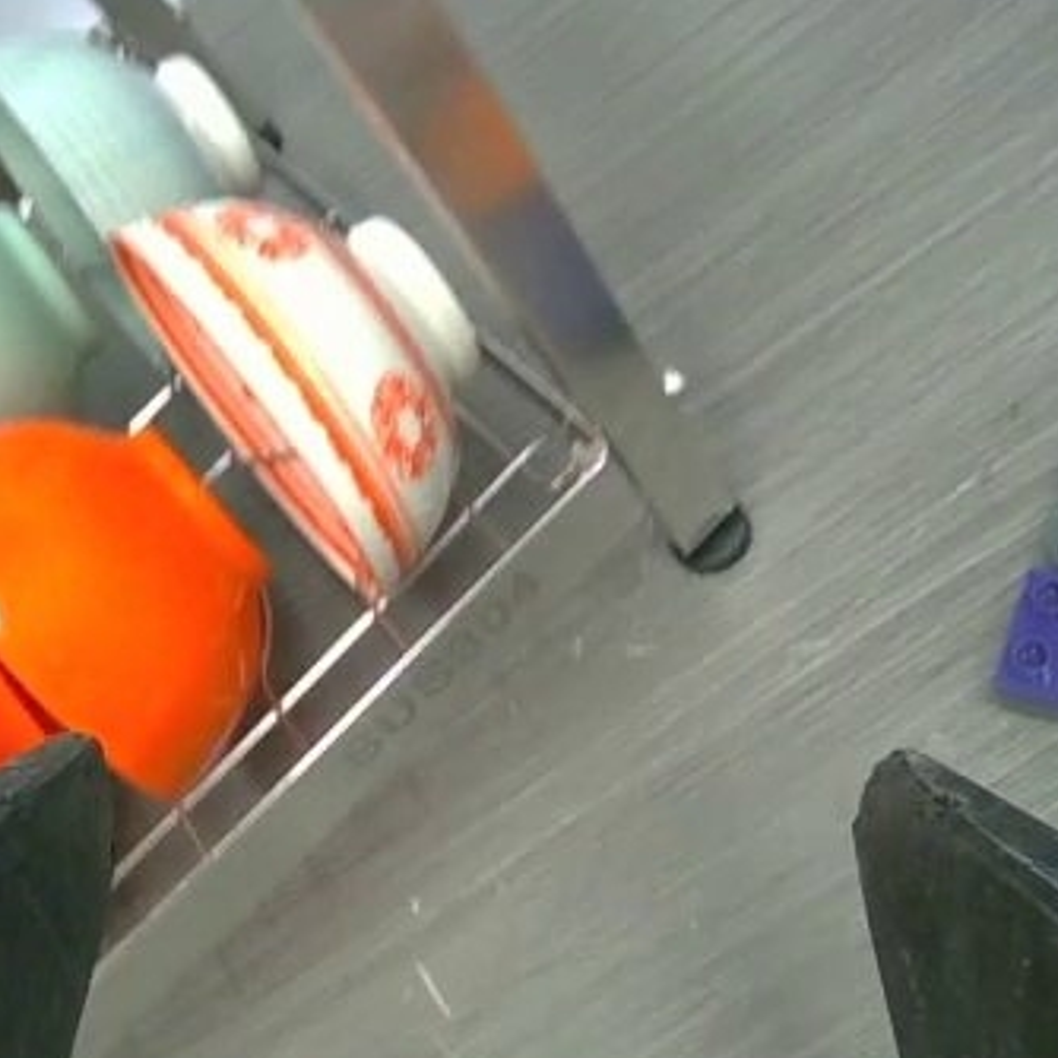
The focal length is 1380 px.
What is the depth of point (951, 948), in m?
0.119
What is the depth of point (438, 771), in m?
0.400
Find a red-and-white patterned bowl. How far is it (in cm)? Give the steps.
Pixel: (315, 331)
Opposite edges: (218, 203), (449, 505)
Apparent span = sqrt((449 - 218)^2 + (505 - 203)^2) = 380 px
True span: about 8.9 cm
Depth = focal length * true span / apparent span = 1380 * 8.9 / 380 = 32.3 cm
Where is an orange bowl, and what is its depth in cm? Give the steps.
Pixel: (102, 568)
Opposite edges: (5, 663), (205, 488)
Apparent span = sqrt((205 - 5)^2 + (663 - 488)^2) = 266 px
True span: about 6.5 cm
Depth = focal length * true span / apparent span = 1380 * 6.5 / 266 = 33.7 cm
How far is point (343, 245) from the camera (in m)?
0.329
